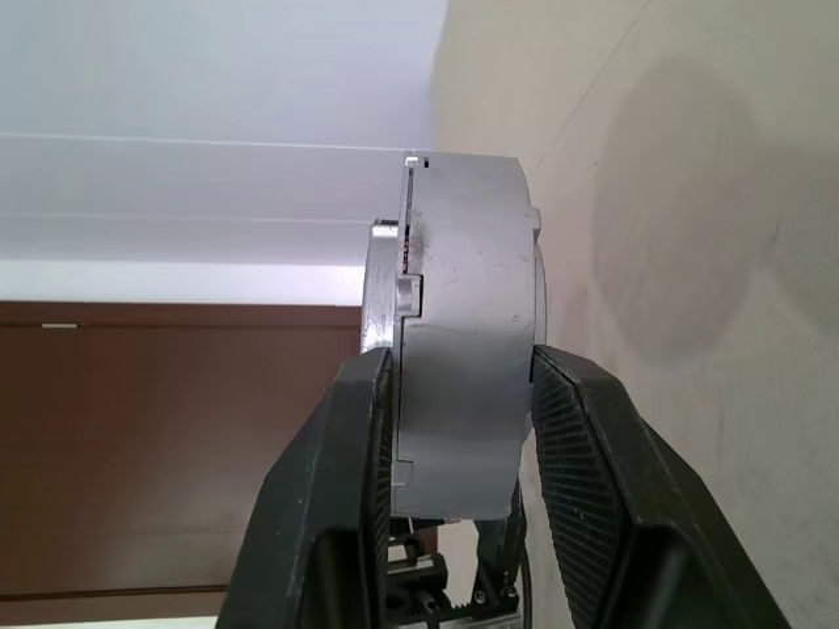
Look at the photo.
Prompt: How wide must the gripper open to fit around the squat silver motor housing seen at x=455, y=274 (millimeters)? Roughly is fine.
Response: 35mm

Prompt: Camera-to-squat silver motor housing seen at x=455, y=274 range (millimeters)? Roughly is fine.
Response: 98mm

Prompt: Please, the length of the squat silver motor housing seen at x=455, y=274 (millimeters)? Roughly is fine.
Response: 81mm

